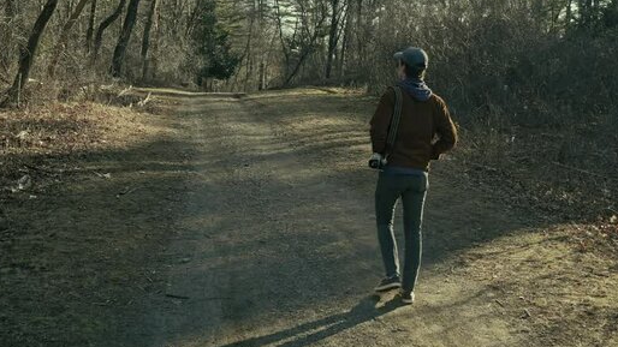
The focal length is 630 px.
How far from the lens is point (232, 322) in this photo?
17.4 ft

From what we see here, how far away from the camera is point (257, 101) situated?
26780mm

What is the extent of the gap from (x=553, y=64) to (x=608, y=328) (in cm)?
1579

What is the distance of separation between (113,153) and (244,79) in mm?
60715

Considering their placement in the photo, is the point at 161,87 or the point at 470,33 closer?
the point at 470,33

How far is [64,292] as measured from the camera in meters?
5.78

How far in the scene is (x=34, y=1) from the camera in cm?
1852

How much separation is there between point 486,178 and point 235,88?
57.8m

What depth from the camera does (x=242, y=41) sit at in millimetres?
69073

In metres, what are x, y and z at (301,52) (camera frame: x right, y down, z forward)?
(-0.69, -10.74, 55.87)

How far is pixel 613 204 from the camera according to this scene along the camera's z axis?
11408 millimetres

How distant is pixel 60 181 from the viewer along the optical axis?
32.0 feet

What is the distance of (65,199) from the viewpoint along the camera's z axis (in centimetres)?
884

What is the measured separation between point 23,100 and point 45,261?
9939mm

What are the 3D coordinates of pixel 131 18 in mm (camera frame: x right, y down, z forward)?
(-7711, -6746, 27544)

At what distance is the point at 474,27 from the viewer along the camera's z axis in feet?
64.4

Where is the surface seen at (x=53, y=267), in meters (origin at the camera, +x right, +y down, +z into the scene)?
(-2.57, 0.94, 6.40)

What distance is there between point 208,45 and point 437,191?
40.6 m

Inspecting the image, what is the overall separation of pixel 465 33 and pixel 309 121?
5.68 meters

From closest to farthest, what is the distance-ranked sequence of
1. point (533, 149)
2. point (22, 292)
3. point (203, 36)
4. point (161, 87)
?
point (22, 292) < point (533, 149) < point (161, 87) < point (203, 36)

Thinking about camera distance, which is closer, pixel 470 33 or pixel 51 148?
pixel 51 148

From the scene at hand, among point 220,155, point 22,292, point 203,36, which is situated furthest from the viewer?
point 203,36

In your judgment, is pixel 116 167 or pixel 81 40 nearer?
pixel 116 167
